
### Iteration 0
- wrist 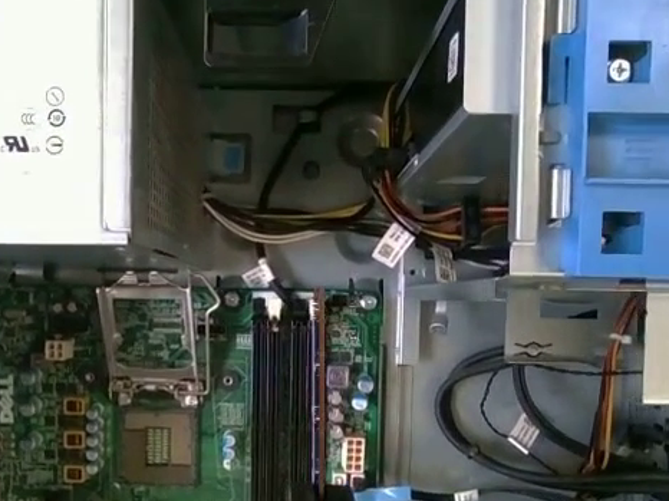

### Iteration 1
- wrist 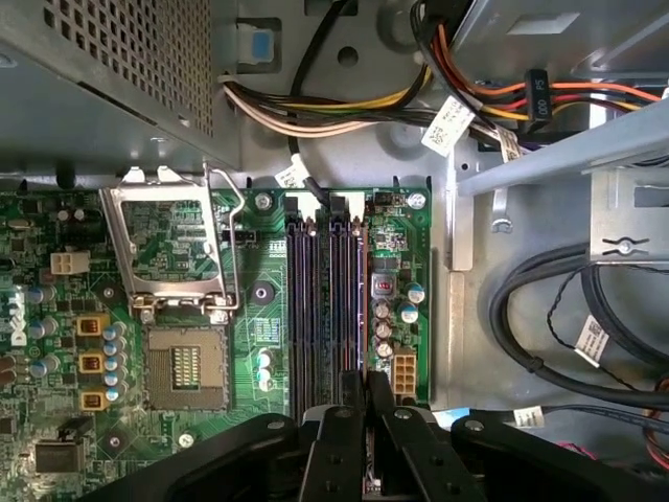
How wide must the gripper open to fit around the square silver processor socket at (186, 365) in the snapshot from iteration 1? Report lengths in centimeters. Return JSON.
{"result_cm": 4.0}

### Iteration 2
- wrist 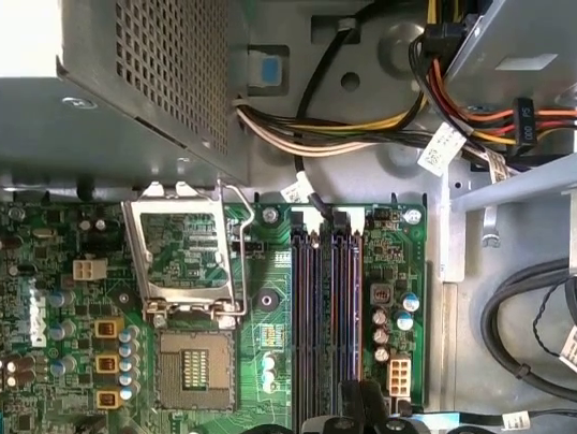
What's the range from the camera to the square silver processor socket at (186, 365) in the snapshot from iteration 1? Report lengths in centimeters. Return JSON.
{"result_cm": 20.0}
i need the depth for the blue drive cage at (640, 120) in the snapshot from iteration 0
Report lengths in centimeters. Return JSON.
{"result_cm": 14.5}
